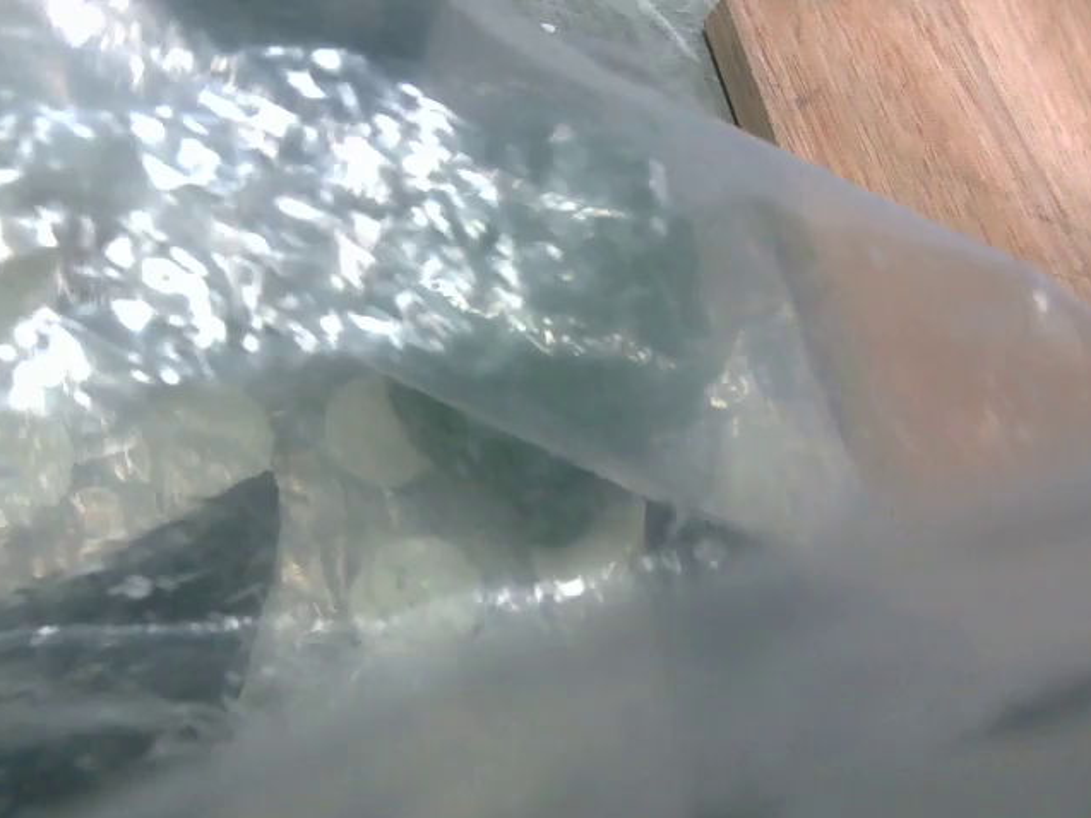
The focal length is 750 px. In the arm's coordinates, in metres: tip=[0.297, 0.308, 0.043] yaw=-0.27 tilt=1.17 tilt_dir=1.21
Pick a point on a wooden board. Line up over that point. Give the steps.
Wooden board: at (1002, 110)
Where the gripper would land: (448, 507)
Offset right in the image ≈ 0.186 m
Offset up in the image ≈ 0.140 m
Image right, in the arm's axes = (cos(yaw), sin(yaw)) = (cos(-0.27), sin(-0.27)) = (0.964, -0.267)
Image up, in the arm's axes = (-sin(yaw), cos(yaw)) = (0.267, 0.964)
Move = offset right × image right + offset up × image up = 0.186 × (0.964, -0.267) + 0.140 × (0.267, 0.964) = (0.217, 0.085) m
Goal = tip + move = (0.297, 0.308) + (0.217, 0.085) = (0.514, 0.393) m
Distance to move = √(0.217² + 0.085²) = 0.233 m
Lined up before moving (within 0.02 m)? 0.233 ≥ 0.02, so no
